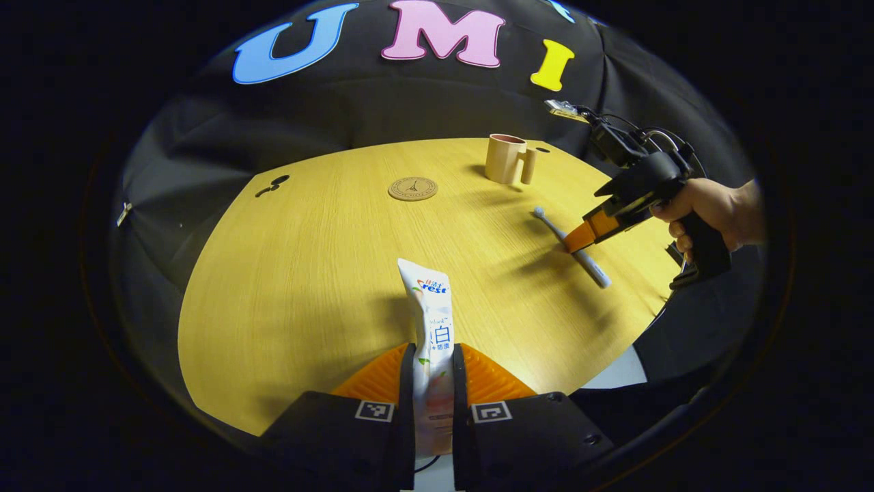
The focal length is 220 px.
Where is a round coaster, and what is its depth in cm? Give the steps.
Location: (414, 188)
Edge pixels: (388, 188), (437, 188)
Span in pixels = 437 - 388 = 49 px
Actual span ~ 8.9 cm
Depth = focal length * actual span / span in pixels = 220 * 8.9 / 49 = 40.0 cm
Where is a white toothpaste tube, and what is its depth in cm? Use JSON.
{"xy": [426, 282], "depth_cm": 14.3}
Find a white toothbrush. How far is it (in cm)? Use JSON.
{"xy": [584, 258], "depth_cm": 26.8}
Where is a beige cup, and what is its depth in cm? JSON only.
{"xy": [508, 147], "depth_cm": 35.0}
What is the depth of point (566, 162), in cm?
56.2
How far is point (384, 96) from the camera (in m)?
0.43
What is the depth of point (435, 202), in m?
0.36
